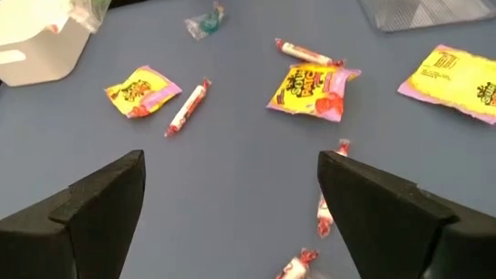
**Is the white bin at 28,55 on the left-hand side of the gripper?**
yes

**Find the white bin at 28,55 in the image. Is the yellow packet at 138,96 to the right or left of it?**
right

